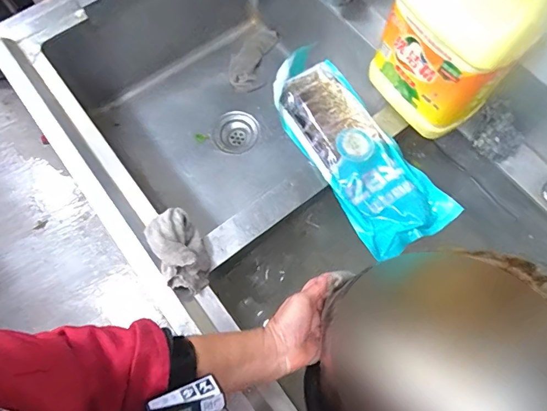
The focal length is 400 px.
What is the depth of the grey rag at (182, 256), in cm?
59.5
